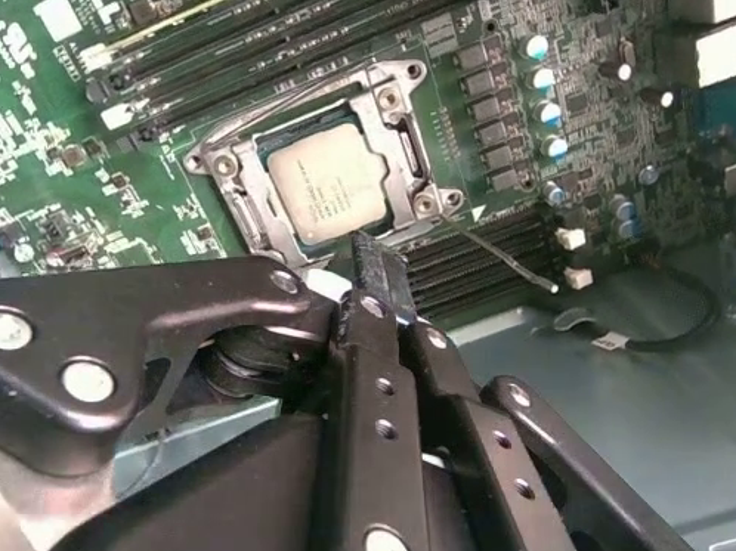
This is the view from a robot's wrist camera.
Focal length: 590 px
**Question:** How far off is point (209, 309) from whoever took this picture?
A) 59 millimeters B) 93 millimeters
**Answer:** B

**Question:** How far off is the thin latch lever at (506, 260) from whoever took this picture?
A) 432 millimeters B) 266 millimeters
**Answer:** B

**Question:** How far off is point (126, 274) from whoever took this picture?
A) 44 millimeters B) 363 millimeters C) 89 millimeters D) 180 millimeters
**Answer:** C

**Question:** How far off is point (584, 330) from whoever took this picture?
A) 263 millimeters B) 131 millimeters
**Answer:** A

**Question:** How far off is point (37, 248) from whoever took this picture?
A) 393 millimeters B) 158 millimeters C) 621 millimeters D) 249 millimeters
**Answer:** D

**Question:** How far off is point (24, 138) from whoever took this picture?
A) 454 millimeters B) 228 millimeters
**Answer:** B

